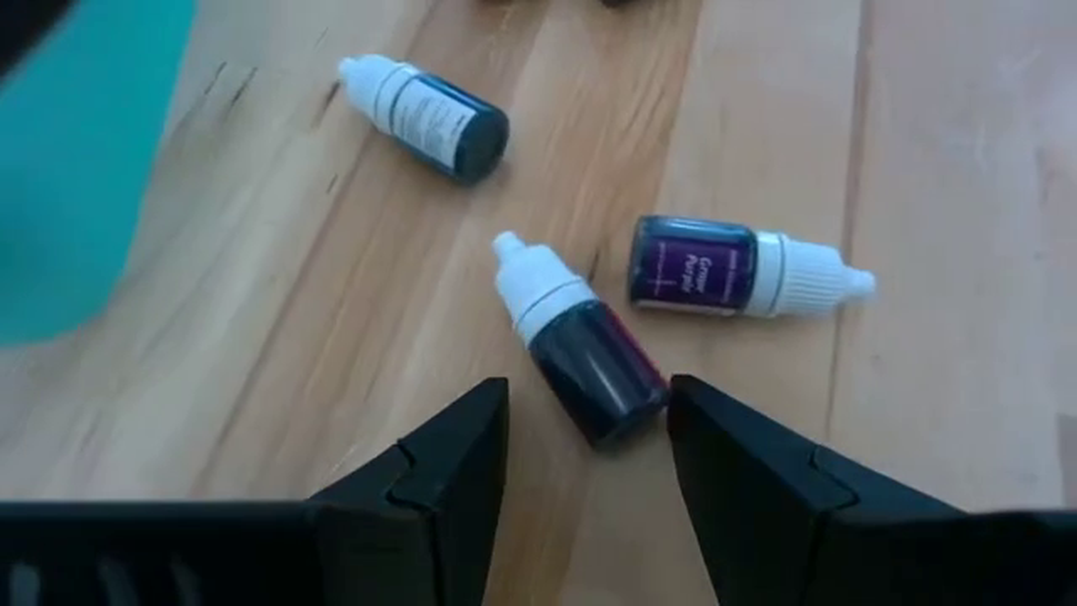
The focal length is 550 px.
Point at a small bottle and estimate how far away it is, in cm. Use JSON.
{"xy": [435, 116], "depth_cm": 12.3}
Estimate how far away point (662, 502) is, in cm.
10.5
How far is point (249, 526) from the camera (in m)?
0.035
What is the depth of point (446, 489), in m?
0.063
